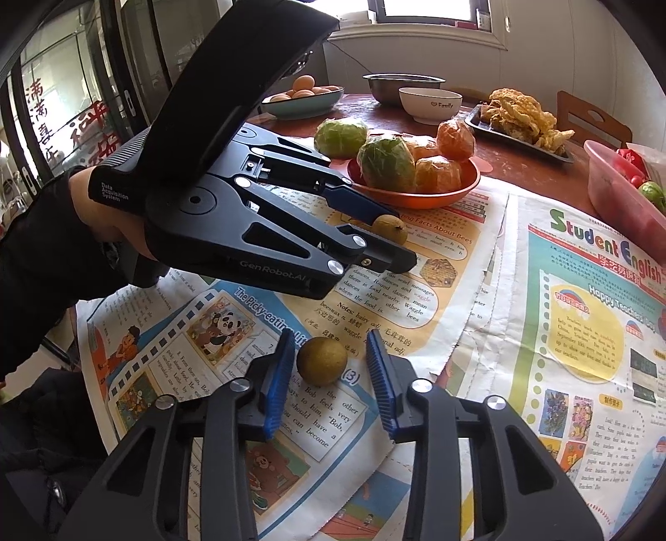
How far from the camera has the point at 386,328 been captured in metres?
0.134

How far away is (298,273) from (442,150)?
194 millimetres

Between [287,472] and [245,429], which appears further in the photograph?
[287,472]

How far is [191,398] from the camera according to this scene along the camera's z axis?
0.117m

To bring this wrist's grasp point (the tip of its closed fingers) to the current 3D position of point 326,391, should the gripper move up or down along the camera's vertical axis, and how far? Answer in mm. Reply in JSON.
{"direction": "down", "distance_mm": 20}

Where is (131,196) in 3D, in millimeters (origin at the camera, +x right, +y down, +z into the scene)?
(-79, -31, 76)

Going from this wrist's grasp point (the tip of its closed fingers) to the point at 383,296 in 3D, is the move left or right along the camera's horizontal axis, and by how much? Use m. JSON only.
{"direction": "right", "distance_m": 0.031}

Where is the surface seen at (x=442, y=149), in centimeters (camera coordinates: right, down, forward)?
(10.4, -11.6, 19.9)

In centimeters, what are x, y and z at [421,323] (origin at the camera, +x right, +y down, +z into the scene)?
(5.0, 2.7, 13.2)

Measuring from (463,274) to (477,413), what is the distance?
0.337 ft

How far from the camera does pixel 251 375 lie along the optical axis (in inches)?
3.38

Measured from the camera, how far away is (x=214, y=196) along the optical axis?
9.3 cm

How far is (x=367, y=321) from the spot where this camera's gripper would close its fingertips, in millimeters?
24

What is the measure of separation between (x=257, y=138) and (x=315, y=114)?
1.300ft

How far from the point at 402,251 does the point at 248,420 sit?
11.8 centimetres

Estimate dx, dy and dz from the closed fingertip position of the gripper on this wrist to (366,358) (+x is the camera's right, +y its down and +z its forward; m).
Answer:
(0.017, 0.006, -0.007)

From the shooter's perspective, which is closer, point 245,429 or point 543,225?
point 245,429

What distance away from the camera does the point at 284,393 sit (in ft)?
0.289

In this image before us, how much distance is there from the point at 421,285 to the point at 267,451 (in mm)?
126

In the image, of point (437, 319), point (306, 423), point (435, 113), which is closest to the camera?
point (306, 423)

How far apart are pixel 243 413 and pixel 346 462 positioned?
58 mm

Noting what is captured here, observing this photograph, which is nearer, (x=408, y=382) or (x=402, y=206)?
(x=408, y=382)

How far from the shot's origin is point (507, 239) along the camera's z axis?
0.164 m

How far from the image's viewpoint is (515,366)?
0.104 metres

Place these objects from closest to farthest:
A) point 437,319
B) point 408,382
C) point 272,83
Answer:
point 272,83, point 408,382, point 437,319

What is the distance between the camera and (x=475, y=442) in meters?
0.060

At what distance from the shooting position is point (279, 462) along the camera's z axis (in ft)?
0.303
